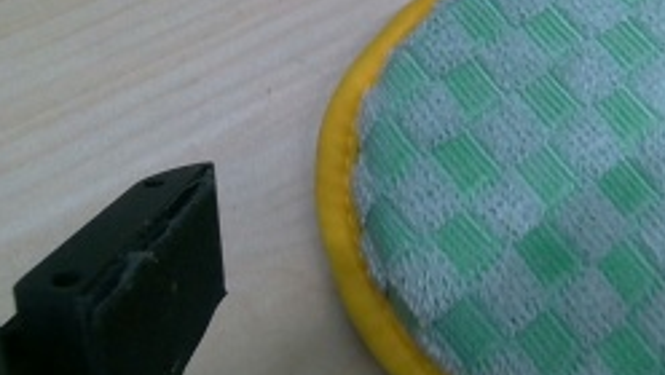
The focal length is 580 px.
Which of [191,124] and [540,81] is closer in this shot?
[540,81]

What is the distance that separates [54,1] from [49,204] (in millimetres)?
55

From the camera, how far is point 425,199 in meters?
0.114

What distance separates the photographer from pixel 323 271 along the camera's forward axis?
0.140m

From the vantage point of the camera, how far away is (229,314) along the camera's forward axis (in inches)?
5.52

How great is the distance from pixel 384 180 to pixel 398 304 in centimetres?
2.5

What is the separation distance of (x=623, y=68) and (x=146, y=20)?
0.120m

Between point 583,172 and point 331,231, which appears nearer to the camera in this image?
point 583,172

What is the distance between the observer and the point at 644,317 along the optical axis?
105 millimetres

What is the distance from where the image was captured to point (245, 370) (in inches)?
5.40

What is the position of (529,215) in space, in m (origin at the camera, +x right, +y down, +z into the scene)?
(0.039, 0.006, 0.111)

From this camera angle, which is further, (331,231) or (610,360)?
(331,231)

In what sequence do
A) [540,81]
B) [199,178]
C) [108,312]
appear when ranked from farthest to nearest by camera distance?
[540,81] > [199,178] > [108,312]

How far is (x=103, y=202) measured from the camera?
14.9cm

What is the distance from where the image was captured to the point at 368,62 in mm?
135

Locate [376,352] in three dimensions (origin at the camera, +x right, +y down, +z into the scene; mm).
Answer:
(10, 35, 126)

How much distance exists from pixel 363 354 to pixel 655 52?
0.094 meters

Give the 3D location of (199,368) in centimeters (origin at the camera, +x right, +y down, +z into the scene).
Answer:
(-2.9, 4.1, 13.8)

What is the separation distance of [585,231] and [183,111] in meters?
0.101

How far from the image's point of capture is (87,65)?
157 millimetres

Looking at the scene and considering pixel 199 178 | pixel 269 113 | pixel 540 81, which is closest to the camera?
pixel 199 178

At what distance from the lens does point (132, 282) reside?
0.071 meters

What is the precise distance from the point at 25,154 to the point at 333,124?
0.078m
